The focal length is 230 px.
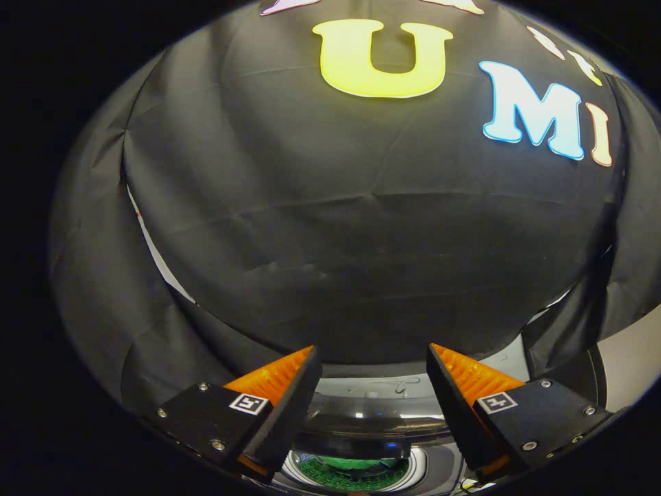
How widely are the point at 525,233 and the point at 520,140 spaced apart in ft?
1.098

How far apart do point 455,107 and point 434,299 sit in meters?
0.666

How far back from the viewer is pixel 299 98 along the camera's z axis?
15.50 inches

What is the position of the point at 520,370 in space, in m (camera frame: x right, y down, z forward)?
(0.812, 0.643, 0.582)

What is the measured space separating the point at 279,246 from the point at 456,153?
1.716 feet

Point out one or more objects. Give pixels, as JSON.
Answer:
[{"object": "washing machine", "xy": [374, 406]}, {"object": "pale panel", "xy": [638, 351]}, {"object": "small square coded marker", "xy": [248, 404]}]

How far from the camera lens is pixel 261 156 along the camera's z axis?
0.464 m

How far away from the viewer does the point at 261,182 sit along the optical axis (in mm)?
497

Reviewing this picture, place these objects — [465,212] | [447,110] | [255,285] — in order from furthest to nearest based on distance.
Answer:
1. [255,285]
2. [465,212]
3. [447,110]

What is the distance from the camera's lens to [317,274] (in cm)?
64.2

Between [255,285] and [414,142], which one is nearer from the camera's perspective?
[414,142]

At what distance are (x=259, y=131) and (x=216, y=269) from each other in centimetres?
41.2

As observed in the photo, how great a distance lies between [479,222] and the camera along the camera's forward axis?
0.518 metres

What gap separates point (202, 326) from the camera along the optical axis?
566mm

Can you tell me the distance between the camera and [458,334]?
2.517 feet

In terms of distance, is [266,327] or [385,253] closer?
[385,253]

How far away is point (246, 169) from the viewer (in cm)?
47.0

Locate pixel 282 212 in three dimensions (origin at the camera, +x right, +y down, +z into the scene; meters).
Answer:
(-0.121, -0.100, 0.546)
